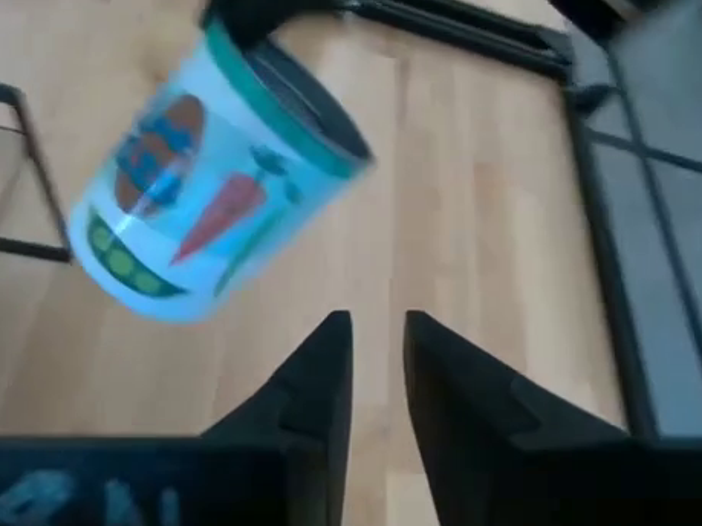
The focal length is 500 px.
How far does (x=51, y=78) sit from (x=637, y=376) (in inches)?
24.94

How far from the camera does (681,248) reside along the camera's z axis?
198.3 cm

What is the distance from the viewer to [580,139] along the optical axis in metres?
0.638

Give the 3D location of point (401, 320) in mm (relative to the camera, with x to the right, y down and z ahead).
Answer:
(45, 52, 455)

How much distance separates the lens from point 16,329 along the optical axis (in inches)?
13.60

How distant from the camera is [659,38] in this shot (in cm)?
272.0

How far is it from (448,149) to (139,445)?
57.1 centimetres

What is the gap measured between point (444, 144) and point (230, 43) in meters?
0.474

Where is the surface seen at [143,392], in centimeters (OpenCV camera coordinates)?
(-15.4, 9.5, 35.6)

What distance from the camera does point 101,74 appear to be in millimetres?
466

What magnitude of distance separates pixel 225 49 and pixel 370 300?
342mm

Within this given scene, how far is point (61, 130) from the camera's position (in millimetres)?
425

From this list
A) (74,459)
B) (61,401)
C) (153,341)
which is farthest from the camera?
(153,341)

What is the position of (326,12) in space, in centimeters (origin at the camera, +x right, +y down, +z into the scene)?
(-3.1, -31.4, 61.2)

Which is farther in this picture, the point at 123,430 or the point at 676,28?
the point at 676,28

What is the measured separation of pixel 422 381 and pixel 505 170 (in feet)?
1.767

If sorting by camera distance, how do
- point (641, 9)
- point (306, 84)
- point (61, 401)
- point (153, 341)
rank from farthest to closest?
point (153, 341) > point (61, 401) > point (306, 84) > point (641, 9)

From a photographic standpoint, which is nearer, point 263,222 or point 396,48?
point 263,222

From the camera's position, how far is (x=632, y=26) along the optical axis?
0.475ft

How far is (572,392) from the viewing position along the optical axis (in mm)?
480

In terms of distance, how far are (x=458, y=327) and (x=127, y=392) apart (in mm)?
291

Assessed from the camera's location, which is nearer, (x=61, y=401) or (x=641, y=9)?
(x=641, y=9)

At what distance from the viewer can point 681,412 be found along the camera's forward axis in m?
1.617
